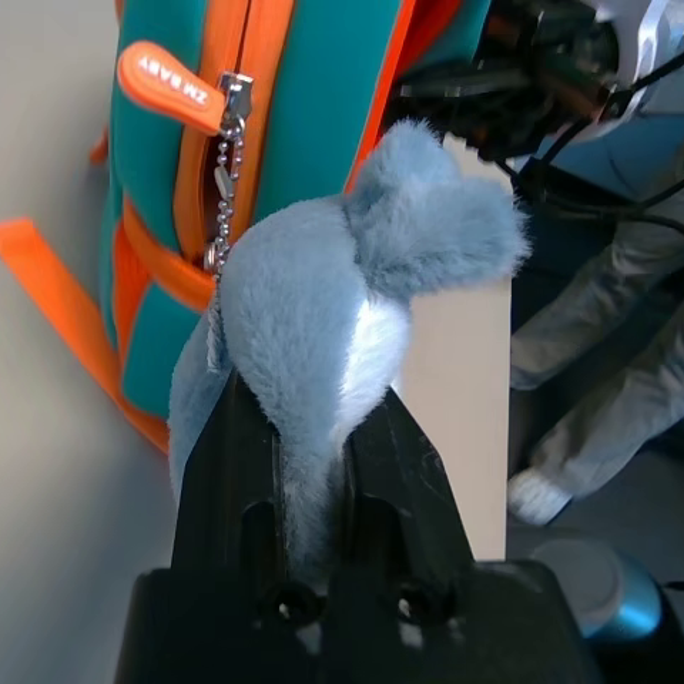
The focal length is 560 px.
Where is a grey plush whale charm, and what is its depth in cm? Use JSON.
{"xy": [319, 284], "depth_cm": 9.3}
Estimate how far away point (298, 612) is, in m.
0.060
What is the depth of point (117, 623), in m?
0.198
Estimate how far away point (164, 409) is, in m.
0.227
